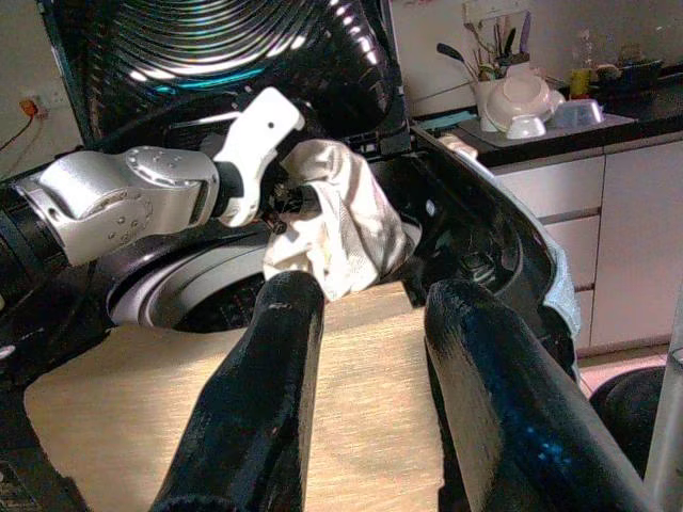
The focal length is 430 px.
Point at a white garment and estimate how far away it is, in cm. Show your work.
Position in the image: (352, 244)
Opposite edges: (329, 298), (357, 155)
Apparent size = √((357 - 329)² + (298 - 155)²) = 146 px
True size ≈ 15.1 cm
Depth = focal length · true size / apparent size = 430 · 15.1 / 146 = 44.5 cm
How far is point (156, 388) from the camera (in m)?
0.338
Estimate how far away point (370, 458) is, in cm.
34.4
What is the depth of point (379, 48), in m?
0.627
